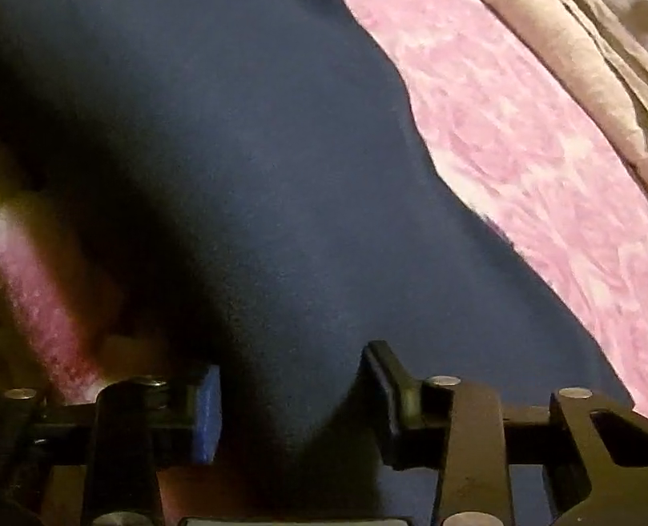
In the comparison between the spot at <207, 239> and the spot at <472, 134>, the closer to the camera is the spot at <207, 239>.
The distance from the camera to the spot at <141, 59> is 14.0 cm.
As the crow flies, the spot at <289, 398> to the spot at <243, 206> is 4.2 cm.
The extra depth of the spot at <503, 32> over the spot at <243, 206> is 52.6 cm.
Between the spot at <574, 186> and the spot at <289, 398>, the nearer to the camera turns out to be the spot at <289, 398>.
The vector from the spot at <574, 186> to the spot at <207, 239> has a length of 43.7 cm.
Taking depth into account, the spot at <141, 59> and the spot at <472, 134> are 30.8 cm apart.
